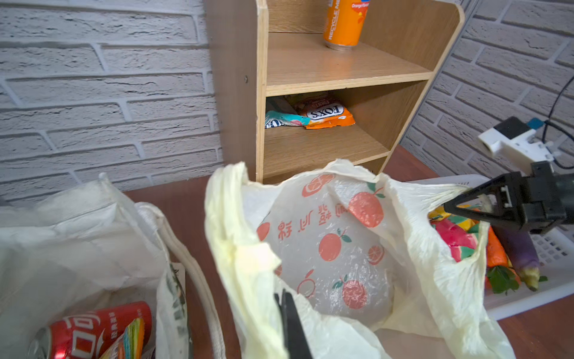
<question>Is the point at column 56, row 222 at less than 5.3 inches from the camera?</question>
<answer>No.</answer>
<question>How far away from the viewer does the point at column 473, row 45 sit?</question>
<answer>That's 23.3 inches.</answer>
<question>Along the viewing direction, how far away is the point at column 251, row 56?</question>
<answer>It's 8.4 inches away.</answer>
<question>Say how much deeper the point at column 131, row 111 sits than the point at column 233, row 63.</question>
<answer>Around 6.2 inches, I think.</answer>
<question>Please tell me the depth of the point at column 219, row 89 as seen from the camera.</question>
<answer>The point at column 219, row 89 sits about 15.9 inches away.</answer>
